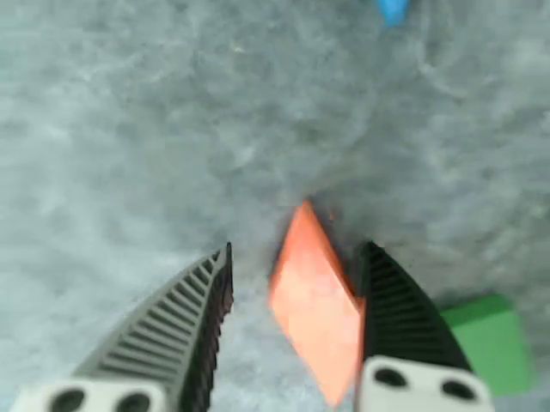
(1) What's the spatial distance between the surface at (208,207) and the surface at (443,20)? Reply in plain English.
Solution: About 78 mm.
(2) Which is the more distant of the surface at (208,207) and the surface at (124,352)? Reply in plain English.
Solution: I'd go with the surface at (208,207).
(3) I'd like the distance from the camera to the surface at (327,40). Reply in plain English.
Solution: That's 96 mm.
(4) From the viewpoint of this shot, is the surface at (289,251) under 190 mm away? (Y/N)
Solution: Y
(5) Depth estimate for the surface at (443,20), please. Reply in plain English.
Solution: The surface at (443,20) sits about 95 mm away.
